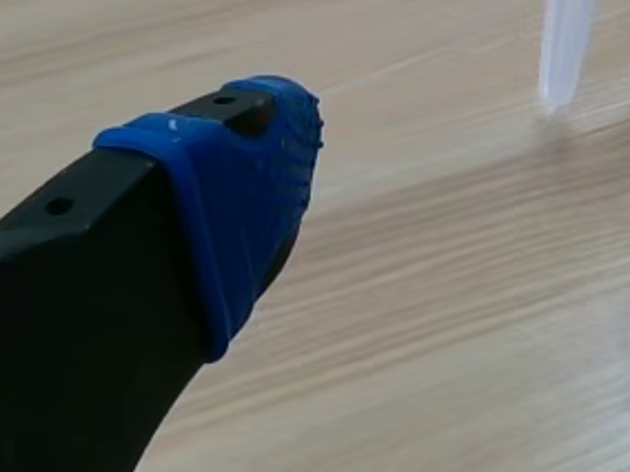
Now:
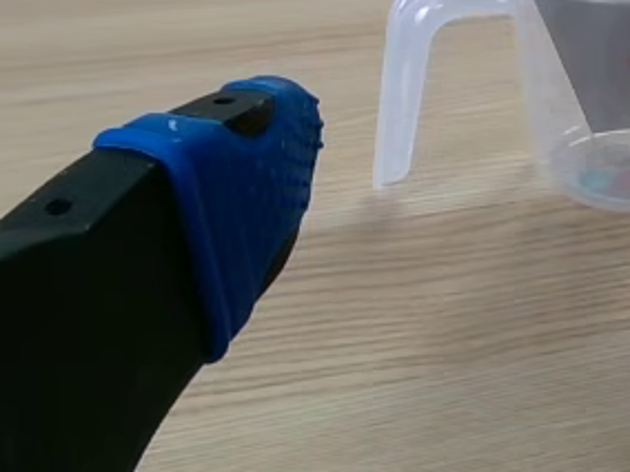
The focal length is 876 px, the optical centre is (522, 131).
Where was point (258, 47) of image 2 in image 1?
out of view
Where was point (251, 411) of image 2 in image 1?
[530, 323]
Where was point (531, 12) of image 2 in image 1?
out of view
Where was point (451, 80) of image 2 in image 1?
out of view
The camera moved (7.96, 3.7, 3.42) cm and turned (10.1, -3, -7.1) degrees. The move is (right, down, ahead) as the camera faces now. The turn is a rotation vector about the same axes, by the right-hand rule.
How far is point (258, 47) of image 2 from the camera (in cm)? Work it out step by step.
Match in image 1: out of view, so can't triangulate
Depth ≈ 45.8 cm
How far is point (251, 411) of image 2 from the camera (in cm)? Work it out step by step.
Match in image 1: (530, 323)
Lens distortion: small
Without the rotation = (530, 323) rotated by (-10.1, 3, 7.1) degrees = (543, 496)
Parallax in x = 543 - 251 = 292 px
Pixels from centre = 543 - 522 = 21 px
Depth = (focal length · move right - pixels from centre · move ahead) / parallax = (876 · 7.96 - 21 · 3.42) / 292 = (6972.96 - 71.82) / 292 = 6901.14 / 292 = 23.6 cm
